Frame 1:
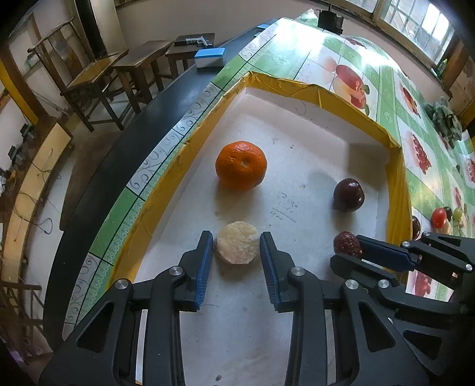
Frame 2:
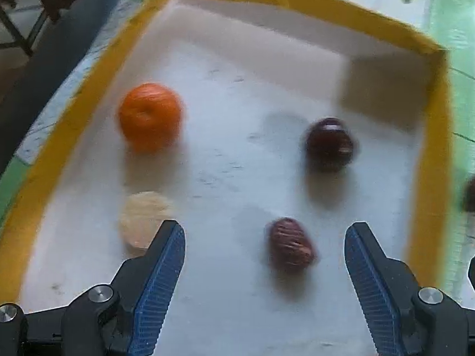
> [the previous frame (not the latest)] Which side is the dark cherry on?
right
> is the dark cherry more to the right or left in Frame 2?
right
